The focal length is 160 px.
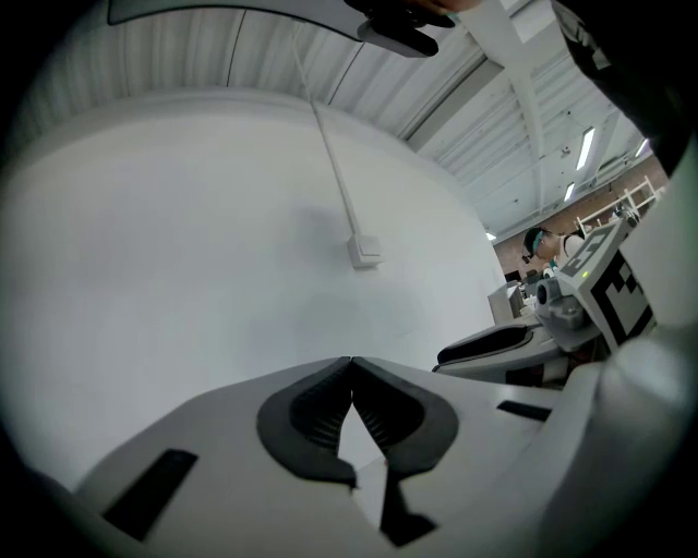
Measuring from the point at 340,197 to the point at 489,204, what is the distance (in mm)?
2747

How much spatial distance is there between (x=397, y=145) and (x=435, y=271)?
46.45 inches

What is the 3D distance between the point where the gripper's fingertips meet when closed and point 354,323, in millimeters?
302

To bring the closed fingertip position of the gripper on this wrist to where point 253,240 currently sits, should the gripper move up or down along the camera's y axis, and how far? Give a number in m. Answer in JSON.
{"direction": "up", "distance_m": 0.141}

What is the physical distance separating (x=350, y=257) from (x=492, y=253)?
1827 mm

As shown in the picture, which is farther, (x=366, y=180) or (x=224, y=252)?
(x=366, y=180)

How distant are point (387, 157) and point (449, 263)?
30.21 inches

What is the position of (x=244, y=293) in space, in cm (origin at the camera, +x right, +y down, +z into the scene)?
(-21.8, 3.3, 30.3)

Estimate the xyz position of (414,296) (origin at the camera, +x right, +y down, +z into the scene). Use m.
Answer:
(0.225, 0.069, 0.553)

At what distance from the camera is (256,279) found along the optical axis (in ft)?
1.06

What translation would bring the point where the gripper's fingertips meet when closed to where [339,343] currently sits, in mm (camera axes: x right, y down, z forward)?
(-34, 102, 257)

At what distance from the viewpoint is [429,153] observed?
120.3 cm

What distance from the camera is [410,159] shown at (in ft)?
3.71

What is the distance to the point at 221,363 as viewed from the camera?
0.778 ft

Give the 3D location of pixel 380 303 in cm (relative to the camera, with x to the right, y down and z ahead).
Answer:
(8.4, 7.5, 46.6)

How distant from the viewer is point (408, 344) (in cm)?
46.6

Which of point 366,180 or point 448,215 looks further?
point 448,215

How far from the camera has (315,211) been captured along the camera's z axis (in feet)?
1.53

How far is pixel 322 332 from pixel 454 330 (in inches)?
22.71

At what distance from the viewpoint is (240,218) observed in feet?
1.13

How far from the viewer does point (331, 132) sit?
710 mm

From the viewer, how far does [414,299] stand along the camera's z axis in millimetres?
549

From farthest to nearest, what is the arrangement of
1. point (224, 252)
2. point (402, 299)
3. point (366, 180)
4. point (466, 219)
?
point (466, 219) → point (366, 180) → point (402, 299) → point (224, 252)

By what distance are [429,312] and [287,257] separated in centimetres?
51.3

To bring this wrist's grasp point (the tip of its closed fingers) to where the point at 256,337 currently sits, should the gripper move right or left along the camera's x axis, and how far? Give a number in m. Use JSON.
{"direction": "left", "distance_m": 0.193}

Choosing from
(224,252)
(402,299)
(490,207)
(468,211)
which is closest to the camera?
(224,252)

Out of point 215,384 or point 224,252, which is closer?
point 215,384
